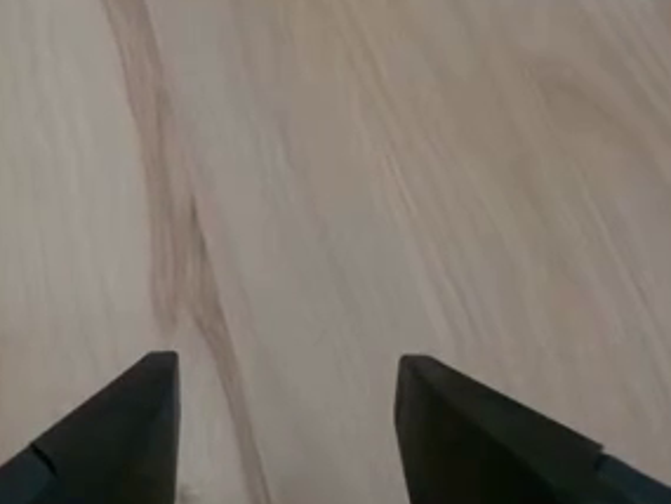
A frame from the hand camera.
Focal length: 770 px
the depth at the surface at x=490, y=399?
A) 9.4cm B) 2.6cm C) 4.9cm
A)
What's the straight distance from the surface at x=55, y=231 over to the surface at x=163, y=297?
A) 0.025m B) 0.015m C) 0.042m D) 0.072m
A)
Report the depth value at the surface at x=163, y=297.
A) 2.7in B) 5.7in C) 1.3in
B)
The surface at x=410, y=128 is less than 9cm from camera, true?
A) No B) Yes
A)
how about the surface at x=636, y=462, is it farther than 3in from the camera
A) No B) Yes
B)
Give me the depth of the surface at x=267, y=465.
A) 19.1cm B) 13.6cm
B)
